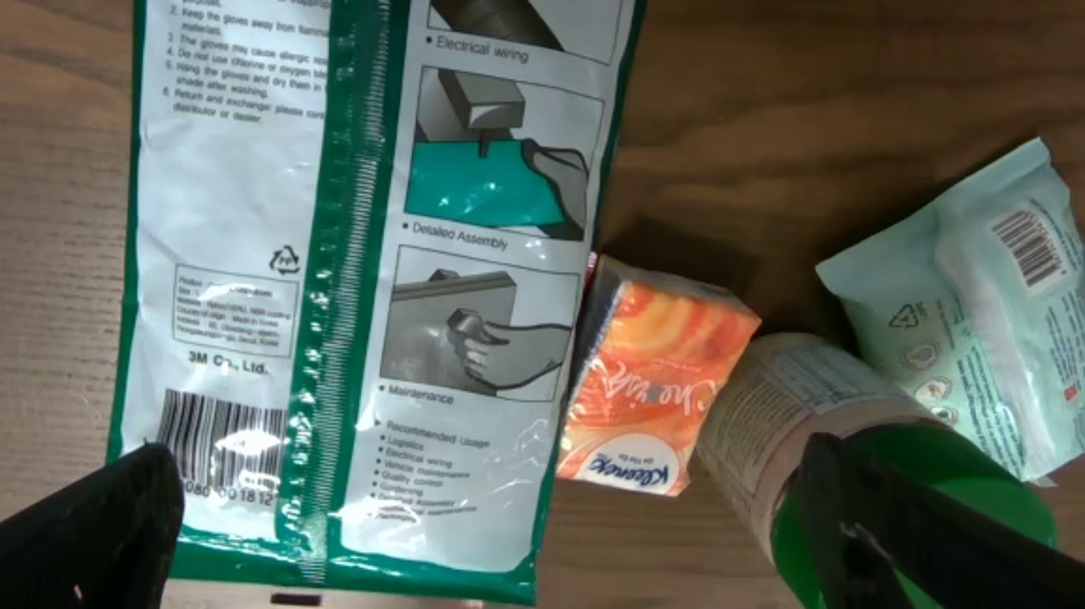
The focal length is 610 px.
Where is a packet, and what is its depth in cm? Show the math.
Pixel: (356, 258)
Opposite edges: (128, 245), (582, 270)
Span in the image = √((582 − 128)² + (270 − 245)²) = 455 px
Real span ≈ 12.8 cm
Depth = focal length × real span / span in the image = 610 × 12.8 / 455 = 17.2 cm
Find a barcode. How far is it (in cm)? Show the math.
Pixel: (222, 435)
Opposite edges: (158, 432), (278, 454)
Span in the image = √((278 − 158)² + (454 − 432)²) = 122 px
Real span ≈ 3.6 cm
Depth = focal length × real span / span in the image = 610 × 3.6 / 122 = 18.0 cm
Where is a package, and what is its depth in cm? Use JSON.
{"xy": [958, 286], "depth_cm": 20.3}
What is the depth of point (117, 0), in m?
0.17
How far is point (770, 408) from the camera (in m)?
0.19
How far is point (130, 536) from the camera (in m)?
0.08
